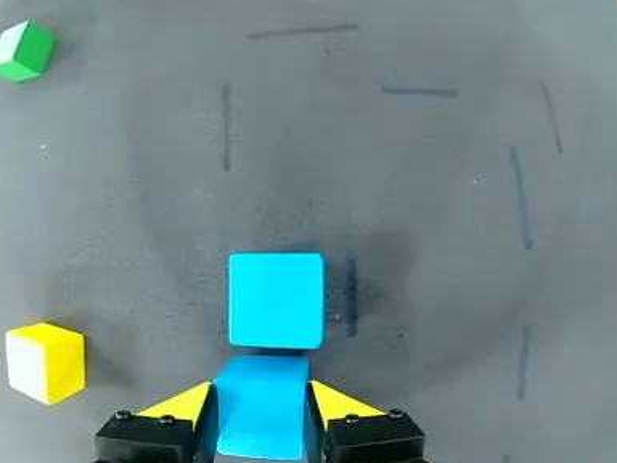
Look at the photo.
### Does the plain blue cube at pixel [273, 286] stretch wider than 12 mm? True or false?
True

### How much is the distance from the placed blue cube at pixel [259, 388] to the plain blue cube at pixel [273, 286]? (Unit: millimetres)
32 mm

